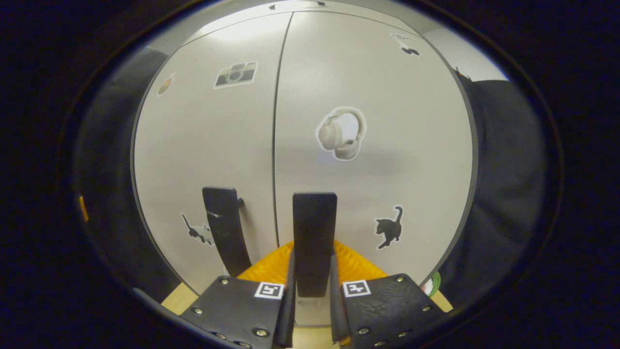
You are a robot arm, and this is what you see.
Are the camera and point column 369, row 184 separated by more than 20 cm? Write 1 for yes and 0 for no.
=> 0
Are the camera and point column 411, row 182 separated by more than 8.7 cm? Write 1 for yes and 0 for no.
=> 1
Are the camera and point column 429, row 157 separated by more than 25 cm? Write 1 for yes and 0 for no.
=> 0
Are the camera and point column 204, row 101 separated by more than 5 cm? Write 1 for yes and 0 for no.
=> 1
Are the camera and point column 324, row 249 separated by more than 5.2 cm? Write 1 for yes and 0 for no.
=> 1
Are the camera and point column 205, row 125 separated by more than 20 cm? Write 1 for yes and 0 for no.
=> 0
